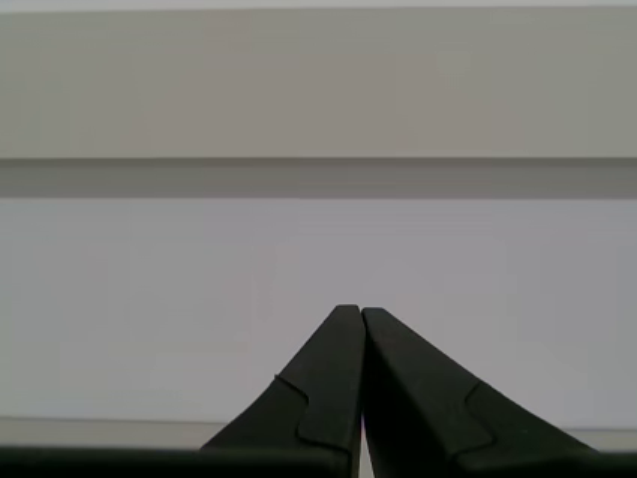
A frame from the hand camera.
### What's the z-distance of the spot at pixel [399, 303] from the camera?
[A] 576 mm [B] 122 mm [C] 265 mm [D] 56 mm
A

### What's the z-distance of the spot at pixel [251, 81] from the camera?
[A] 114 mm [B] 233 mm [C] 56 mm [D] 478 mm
D

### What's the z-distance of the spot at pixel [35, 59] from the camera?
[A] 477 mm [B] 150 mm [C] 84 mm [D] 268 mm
A

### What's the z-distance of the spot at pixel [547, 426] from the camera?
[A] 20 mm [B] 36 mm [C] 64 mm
C

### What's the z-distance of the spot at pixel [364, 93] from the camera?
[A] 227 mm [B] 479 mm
B

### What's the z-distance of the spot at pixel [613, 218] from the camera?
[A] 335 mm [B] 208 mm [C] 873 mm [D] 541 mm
D

